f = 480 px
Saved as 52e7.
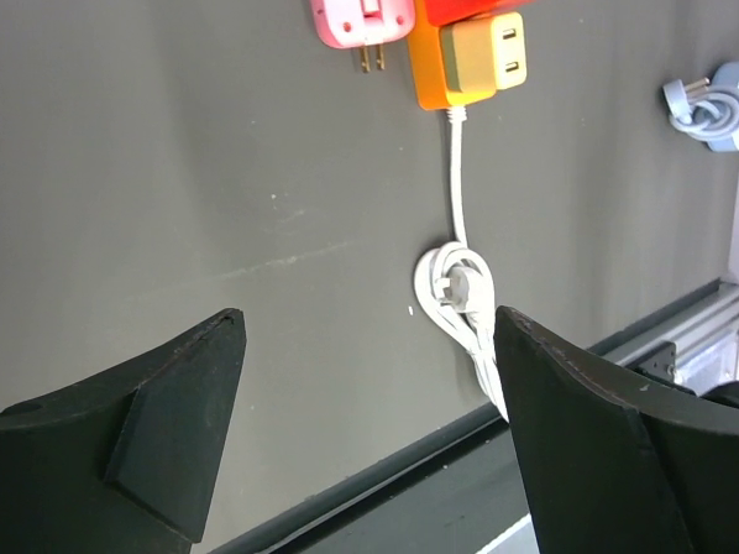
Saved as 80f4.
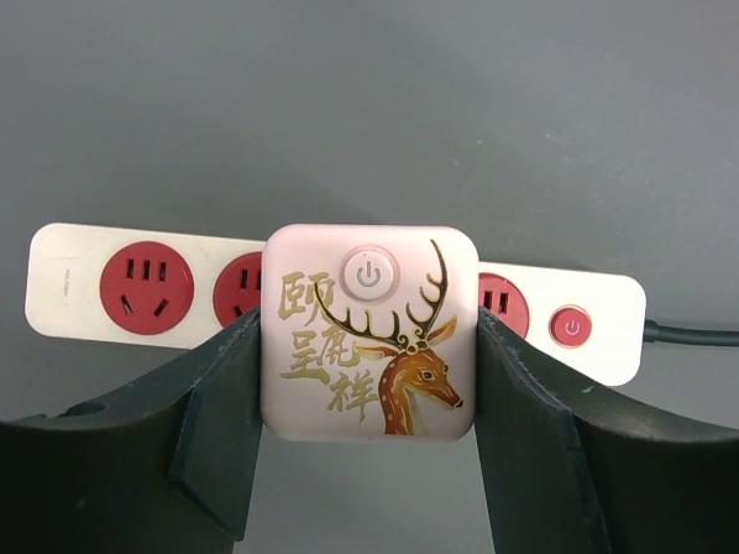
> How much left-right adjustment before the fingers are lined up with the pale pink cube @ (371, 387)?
Right by 0.001 m
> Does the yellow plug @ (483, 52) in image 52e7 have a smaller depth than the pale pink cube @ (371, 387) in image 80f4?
No
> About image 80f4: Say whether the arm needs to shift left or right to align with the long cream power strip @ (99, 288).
Left
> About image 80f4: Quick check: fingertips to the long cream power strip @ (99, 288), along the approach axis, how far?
0.031 m
